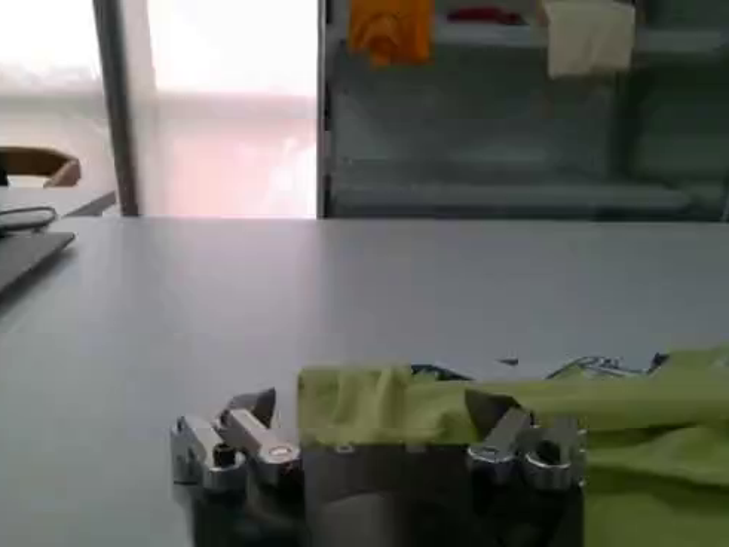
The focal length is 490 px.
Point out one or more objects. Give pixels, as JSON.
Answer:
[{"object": "T-shirt", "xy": [563, 409]}]

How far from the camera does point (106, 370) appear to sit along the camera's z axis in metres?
0.286

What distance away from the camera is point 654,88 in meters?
1.475

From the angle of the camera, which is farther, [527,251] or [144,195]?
[144,195]

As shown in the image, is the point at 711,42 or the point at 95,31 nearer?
the point at 711,42

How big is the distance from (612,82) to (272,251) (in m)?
1.440

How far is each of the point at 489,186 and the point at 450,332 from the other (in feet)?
3.143

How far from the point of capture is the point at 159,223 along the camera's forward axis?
1.955 ft

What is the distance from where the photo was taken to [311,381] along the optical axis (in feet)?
0.884

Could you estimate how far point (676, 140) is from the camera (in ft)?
4.995

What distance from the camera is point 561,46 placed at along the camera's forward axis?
1.119 metres

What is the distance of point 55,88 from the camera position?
162.9 cm

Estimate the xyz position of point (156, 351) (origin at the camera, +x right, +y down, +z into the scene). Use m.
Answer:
(-0.135, 0.050, 0.309)

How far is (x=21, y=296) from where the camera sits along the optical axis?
0.381 metres

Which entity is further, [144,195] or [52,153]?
[144,195]

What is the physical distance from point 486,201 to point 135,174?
124.2cm

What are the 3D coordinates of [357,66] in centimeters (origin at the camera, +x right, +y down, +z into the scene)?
(-2.4, -60.6, 144.0)

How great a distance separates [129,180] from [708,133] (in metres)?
1.886
